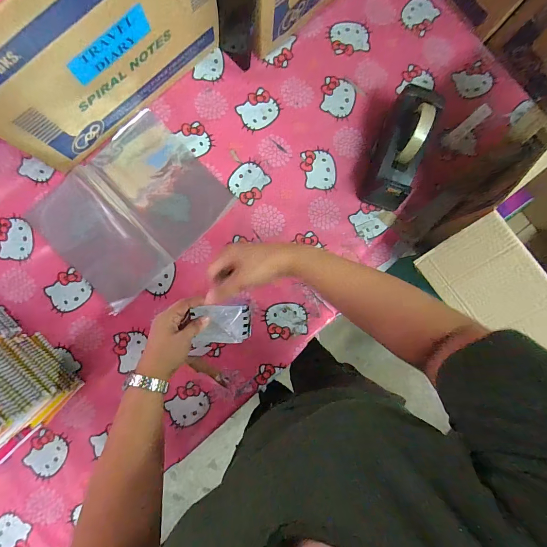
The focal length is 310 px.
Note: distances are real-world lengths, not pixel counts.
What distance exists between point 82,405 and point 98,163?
47.5 centimetres

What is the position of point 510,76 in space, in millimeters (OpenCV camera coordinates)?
(488, -406, 639)

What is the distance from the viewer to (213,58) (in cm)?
62.5

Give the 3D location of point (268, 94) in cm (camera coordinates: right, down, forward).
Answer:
(-1.0, -36.4, 63.0)

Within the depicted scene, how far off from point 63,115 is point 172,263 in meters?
0.291

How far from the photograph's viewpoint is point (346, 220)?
629mm

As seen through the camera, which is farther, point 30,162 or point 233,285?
point 30,162

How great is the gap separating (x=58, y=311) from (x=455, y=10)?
988mm

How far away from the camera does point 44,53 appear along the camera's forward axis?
395mm

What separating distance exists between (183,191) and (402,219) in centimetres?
44.5

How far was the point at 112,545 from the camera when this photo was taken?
31.6 cm

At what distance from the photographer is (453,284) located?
52.5 centimetres

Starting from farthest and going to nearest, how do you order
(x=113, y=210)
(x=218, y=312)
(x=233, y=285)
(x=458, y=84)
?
1. (x=458, y=84)
2. (x=113, y=210)
3. (x=218, y=312)
4. (x=233, y=285)

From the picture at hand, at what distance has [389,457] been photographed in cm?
22.3

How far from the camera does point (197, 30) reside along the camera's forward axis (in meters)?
0.552

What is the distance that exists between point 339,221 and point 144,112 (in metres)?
0.440

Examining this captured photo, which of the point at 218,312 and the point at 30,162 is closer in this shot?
the point at 218,312

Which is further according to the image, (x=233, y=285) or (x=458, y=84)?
(x=458, y=84)

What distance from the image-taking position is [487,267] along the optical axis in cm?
50.2

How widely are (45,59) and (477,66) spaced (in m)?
0.776

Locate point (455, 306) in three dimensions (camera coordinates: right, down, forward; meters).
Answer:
(0.312, 0.056, 0.532)

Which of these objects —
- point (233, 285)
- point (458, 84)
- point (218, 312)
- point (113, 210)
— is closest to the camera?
point (233, 285)

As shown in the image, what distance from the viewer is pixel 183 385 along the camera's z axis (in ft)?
1.967
